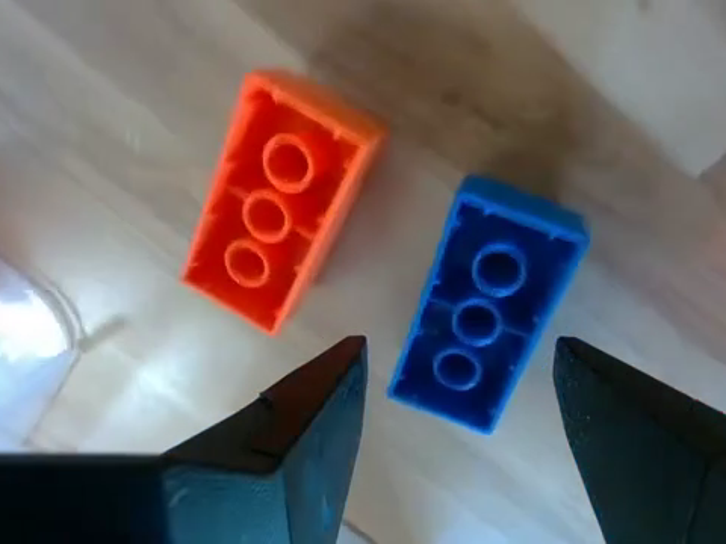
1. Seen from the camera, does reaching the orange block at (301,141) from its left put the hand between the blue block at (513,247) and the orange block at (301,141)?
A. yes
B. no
B
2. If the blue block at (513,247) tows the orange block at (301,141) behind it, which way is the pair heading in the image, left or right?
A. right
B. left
A
